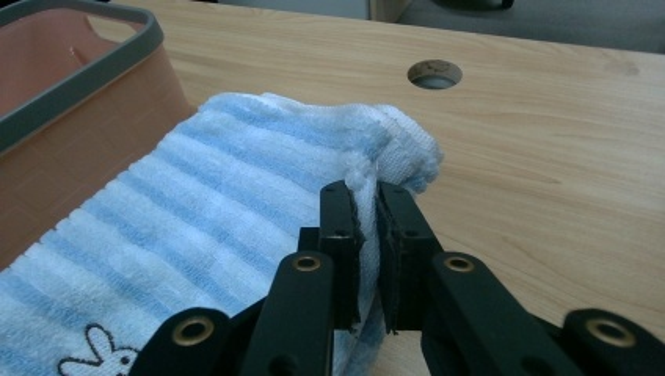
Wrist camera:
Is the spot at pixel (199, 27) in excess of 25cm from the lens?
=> Yes.
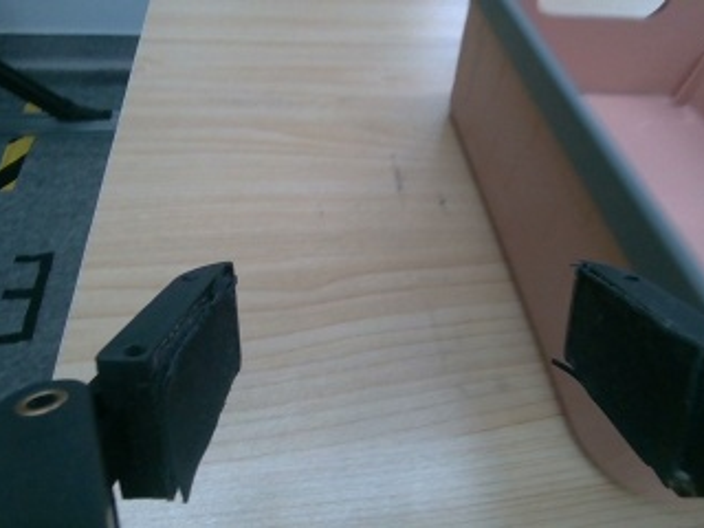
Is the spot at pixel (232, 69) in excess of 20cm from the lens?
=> Yes.
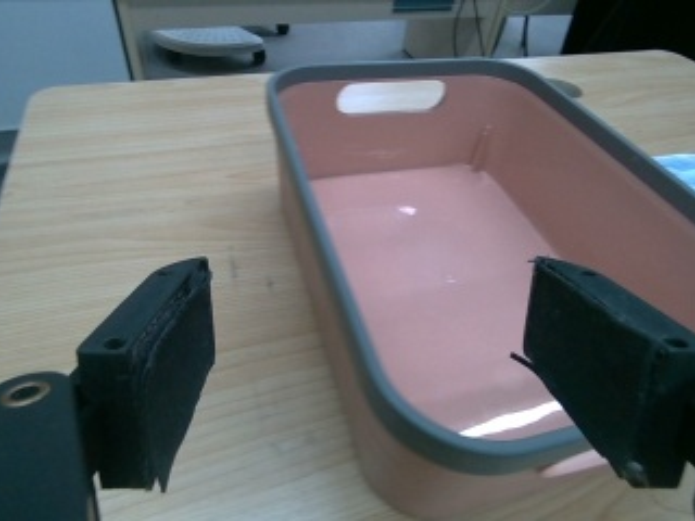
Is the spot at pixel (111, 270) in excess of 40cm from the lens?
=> No.
